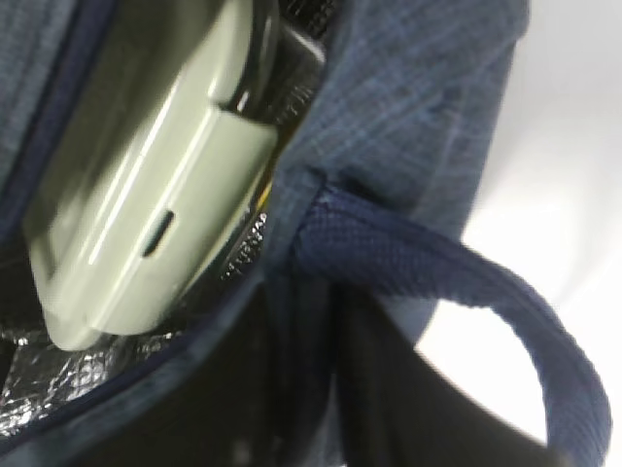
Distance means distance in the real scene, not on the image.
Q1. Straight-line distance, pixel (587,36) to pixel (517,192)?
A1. Approx. 7.5 cm.

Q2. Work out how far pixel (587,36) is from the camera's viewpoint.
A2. Approx. 21.7 cm.

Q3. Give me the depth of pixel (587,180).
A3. Approx. 22.6 cm.

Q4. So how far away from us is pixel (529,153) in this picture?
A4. Approx. 23.1 cm.

